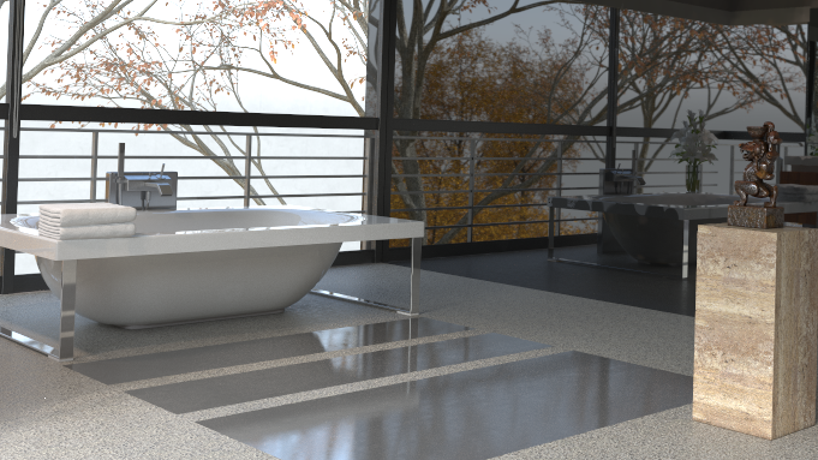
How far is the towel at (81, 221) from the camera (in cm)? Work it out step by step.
Edge pixels: (38, 222), (135, 219)
Physical size ~ 41.9 cm
Size in the image = sqrt((135 - 38)**2 + (222 - 219)**2) = 97 px
Focal length ~ 1070 px
Depth = focal length * physical size / size in the image = 1070 * 41.9 / 97 = 462.2 cm
